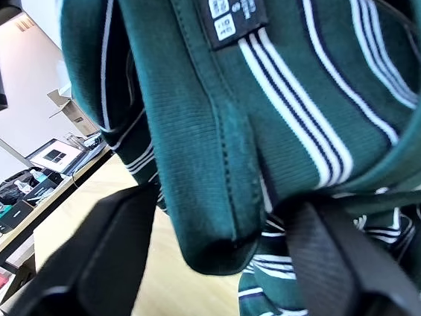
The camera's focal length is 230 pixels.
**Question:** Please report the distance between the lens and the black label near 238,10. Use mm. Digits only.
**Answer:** 76

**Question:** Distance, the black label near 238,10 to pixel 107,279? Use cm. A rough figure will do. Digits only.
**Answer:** 9

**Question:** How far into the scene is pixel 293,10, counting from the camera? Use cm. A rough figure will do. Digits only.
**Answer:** 8

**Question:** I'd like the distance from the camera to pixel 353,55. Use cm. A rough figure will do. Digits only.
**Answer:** 7

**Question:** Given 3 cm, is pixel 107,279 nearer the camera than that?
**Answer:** Nope.

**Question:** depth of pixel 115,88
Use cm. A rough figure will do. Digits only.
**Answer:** 9

